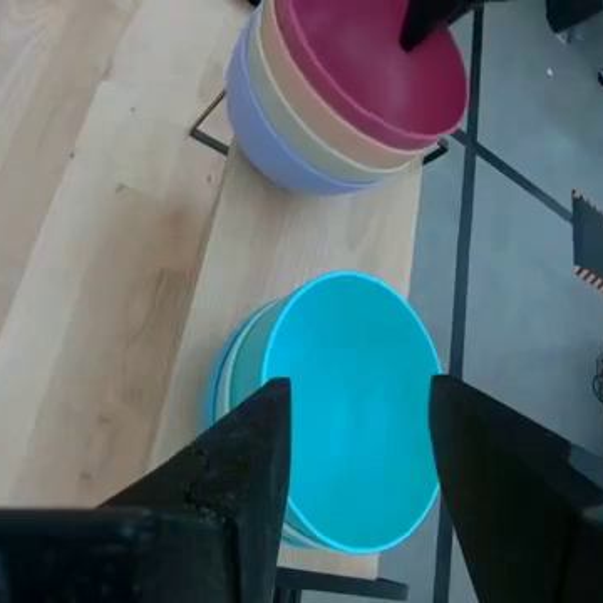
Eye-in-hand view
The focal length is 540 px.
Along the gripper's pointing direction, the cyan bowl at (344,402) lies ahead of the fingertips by 245 mm.
